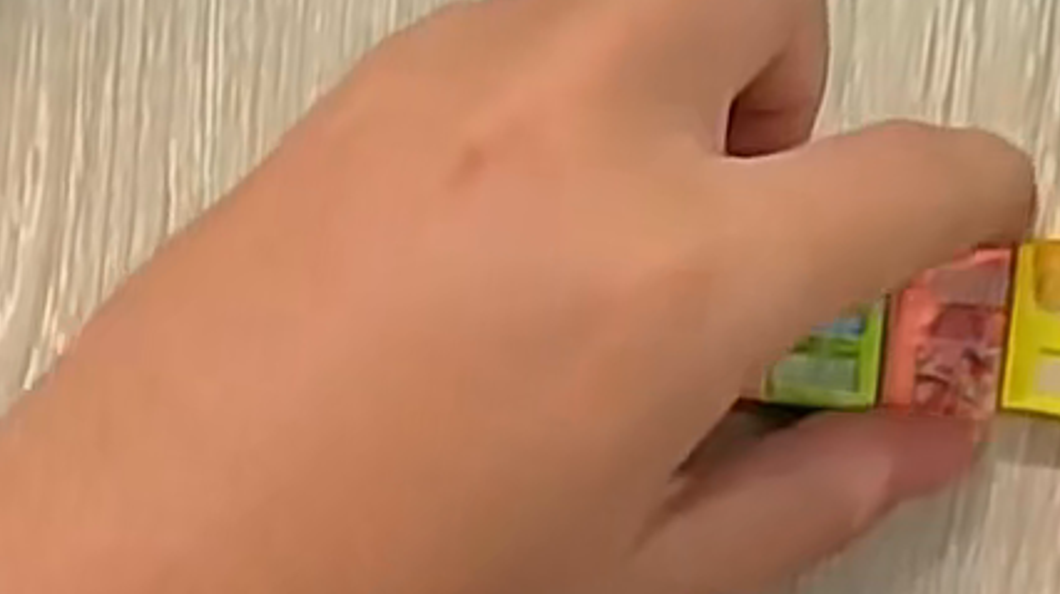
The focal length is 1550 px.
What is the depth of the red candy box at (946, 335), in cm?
22.4
